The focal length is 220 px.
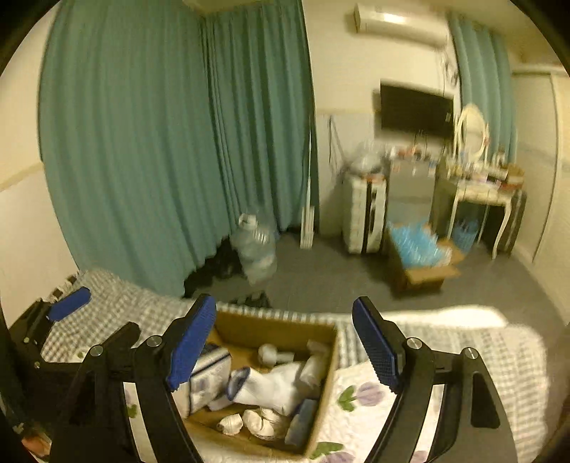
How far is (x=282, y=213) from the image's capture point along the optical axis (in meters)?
2.09

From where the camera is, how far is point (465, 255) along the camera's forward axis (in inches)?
57.61

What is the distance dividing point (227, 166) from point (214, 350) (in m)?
1.85

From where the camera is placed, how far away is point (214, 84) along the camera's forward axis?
152.4 cm

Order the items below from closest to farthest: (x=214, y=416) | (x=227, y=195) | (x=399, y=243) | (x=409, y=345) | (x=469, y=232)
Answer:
(x=409, y=345), (x=214, y=416), (x=399, y=243), (x=469, y=232), (x=227, y=195)

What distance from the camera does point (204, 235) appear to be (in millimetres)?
1703

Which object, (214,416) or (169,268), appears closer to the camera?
(214,416)

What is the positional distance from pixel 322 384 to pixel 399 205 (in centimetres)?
149.4

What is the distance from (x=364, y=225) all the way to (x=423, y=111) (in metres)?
1.13

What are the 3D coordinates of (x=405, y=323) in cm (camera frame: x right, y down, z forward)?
(26.2, 18.1, 40.3)

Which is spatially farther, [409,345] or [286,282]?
[286,282]

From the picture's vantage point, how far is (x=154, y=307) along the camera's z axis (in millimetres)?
464

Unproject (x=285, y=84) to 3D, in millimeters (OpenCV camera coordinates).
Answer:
(4, -1320, 1531)

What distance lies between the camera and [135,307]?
0.47 meters

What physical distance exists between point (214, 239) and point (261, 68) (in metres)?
1.59

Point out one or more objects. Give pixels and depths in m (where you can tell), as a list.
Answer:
- white sock (274, 386): 0.236 m
- pale squeeze bottle (273, 354): 0.321 m
- wrapped pack (205, 381): 0.230 m
- bed (502, 357)
- cardboard box (326, 389): 0.204 m

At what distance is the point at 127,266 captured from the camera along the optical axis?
3.109 feet

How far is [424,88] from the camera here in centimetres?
124.1
